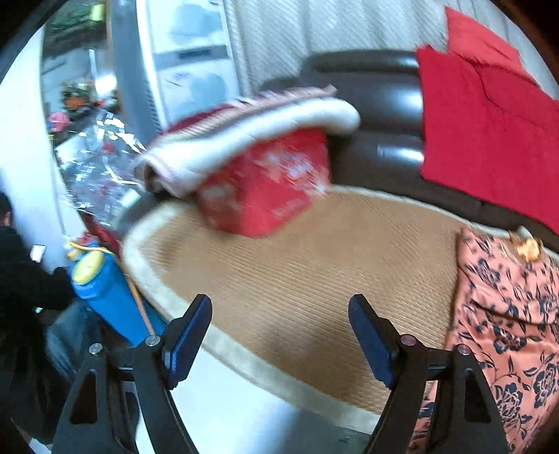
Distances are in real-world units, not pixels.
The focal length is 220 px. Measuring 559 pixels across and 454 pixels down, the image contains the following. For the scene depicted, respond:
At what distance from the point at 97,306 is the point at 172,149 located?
0.56 metres

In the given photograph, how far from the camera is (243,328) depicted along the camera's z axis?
293 mm

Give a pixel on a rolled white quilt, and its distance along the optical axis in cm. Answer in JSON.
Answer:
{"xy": [252, 136], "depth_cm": 31.0}

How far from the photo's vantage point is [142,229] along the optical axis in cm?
48.2

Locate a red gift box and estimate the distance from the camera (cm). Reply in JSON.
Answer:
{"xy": [265, 188], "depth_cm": 42.0}

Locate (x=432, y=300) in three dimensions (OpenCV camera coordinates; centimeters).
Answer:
(22.0, 8.6, 24.1)

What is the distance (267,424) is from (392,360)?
0.26 metres

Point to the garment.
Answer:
(506, 314)

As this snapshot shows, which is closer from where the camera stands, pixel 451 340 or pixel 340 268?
pixel 451 340

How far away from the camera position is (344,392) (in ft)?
0.65

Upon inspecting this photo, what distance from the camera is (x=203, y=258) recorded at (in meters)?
0.44

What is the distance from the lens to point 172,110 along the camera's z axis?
2.441 feet

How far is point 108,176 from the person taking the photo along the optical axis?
0.66 metres

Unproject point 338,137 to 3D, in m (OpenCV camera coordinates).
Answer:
(0.188, -0.322, 0.600)

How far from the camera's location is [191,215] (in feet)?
1.75

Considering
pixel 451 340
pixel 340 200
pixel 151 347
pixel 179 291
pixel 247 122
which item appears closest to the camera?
pixel 151 347

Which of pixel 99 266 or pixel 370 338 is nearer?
pixel 370 338

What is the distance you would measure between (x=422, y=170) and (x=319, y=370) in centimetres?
56.4

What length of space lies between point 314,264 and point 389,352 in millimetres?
285

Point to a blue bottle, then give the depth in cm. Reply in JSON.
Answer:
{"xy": [104, 290], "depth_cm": 47.6}

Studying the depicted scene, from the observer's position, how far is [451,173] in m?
0.43
